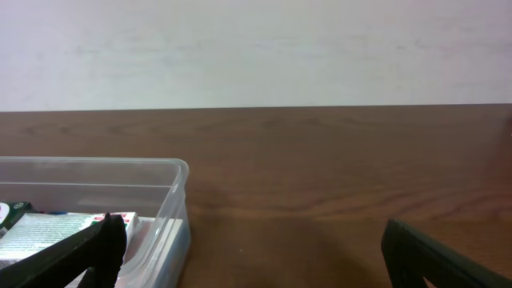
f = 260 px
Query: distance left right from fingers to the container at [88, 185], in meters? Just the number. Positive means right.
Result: -0.188
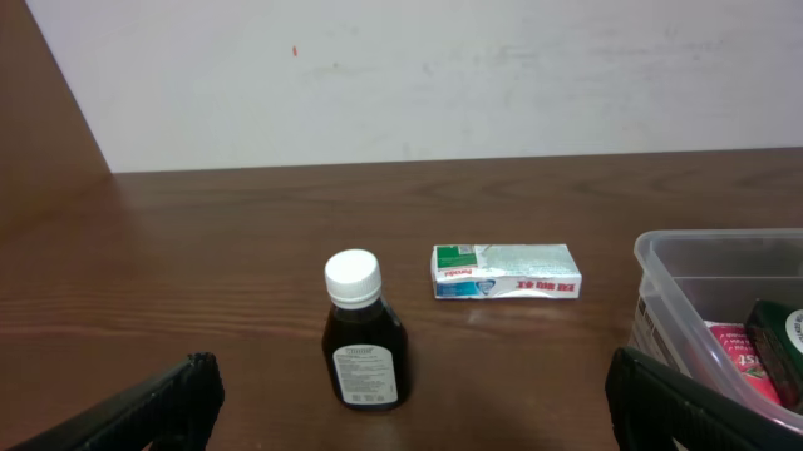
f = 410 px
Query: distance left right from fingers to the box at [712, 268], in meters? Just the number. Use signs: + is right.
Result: +0.196
